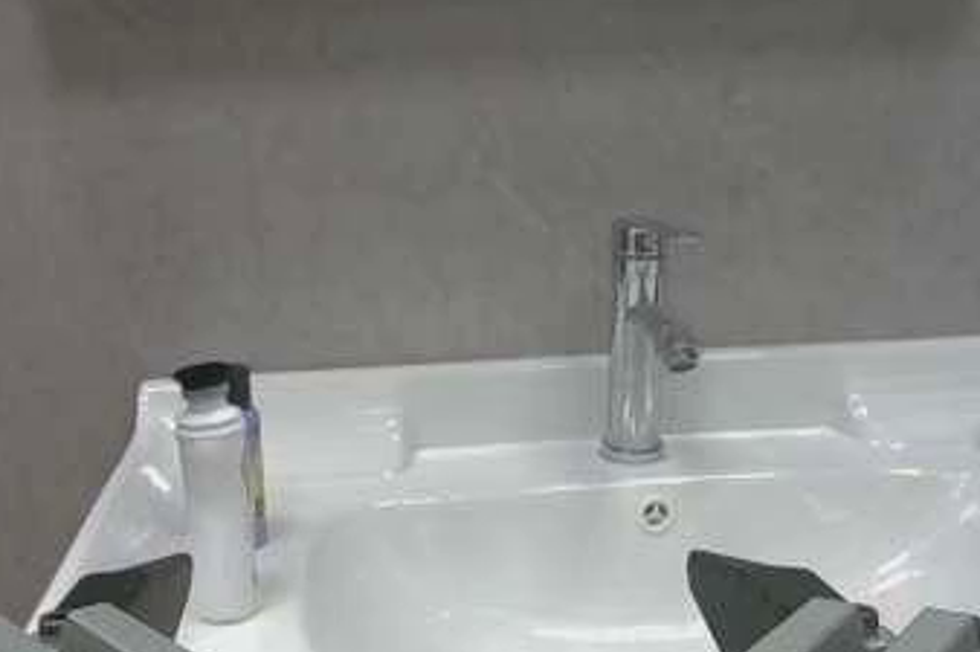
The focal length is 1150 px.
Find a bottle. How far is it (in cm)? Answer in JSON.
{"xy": [221, 525], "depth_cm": 63.2}
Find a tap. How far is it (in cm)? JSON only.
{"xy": [653, 343], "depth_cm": 86.7}
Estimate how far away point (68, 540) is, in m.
0.96
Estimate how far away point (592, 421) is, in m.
0.93
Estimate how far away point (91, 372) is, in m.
0.94
